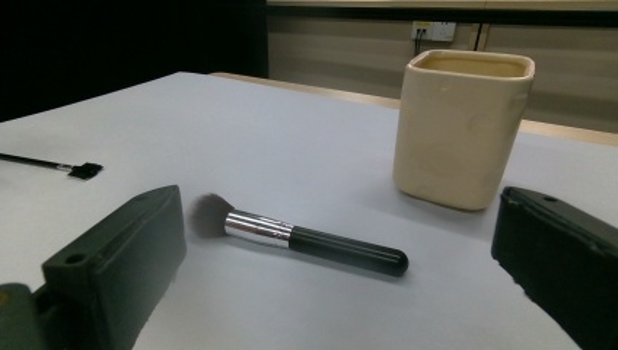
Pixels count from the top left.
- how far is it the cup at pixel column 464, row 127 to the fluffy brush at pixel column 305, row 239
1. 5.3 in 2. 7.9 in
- 1
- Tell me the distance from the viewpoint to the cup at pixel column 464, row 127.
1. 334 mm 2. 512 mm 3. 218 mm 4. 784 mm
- 3
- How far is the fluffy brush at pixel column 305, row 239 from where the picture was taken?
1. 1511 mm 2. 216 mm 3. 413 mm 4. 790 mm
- 2
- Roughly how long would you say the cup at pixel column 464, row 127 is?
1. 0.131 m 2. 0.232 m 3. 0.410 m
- 1
